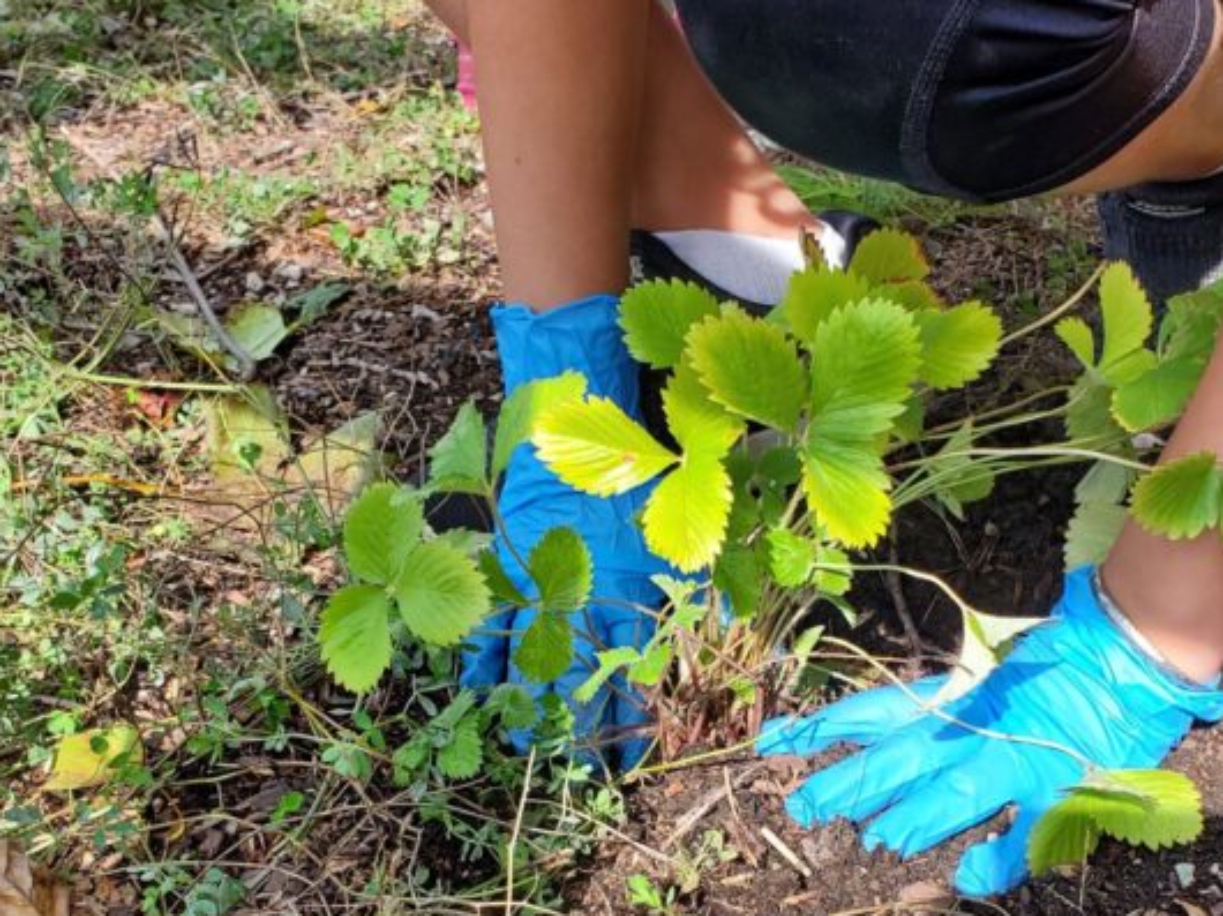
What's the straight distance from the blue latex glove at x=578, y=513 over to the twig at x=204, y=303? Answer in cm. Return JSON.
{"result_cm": 29.1}
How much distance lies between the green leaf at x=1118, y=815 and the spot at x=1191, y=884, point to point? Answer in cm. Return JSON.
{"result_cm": 7.3}
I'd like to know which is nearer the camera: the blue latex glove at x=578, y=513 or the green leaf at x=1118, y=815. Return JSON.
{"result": "green leaf"}
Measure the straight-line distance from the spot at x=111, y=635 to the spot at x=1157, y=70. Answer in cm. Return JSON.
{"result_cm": 51.6}
